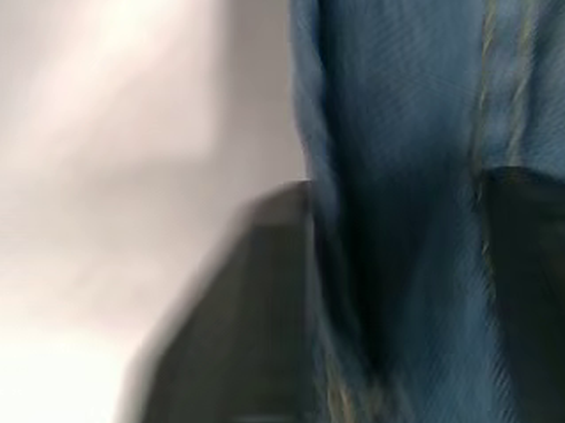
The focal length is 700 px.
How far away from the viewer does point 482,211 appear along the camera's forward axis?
84mm

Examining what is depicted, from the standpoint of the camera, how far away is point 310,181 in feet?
0.316

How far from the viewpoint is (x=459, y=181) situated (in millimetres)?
96

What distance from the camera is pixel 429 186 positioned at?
0.095 m

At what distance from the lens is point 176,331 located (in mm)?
73

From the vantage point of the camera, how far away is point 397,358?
0.098m

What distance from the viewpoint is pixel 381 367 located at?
0.099 metres

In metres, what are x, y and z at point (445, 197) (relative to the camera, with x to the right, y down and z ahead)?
(0.023, -0.002, 0.096)

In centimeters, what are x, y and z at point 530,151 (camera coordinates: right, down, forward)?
(3.8, -0.9, 10.3)

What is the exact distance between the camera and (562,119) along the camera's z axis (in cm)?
10.4

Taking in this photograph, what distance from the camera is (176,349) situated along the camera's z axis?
7.1 cm
